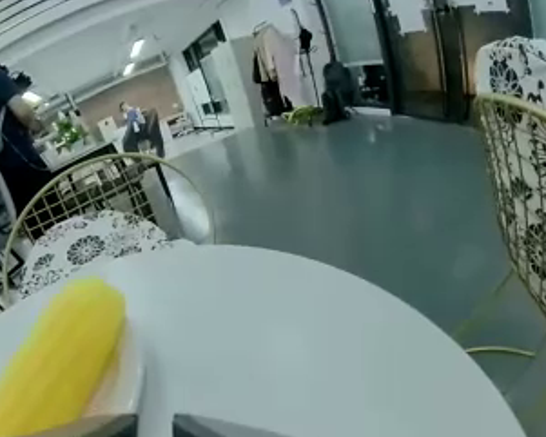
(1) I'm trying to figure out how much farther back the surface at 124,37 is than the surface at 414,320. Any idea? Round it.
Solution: 13 feet
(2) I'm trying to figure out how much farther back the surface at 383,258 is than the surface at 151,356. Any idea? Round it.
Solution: 4 feet
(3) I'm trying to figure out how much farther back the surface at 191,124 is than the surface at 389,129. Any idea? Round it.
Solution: 10 feet
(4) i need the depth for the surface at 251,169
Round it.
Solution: 10 feet
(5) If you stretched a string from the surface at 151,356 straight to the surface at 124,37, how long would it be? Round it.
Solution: 19 feet
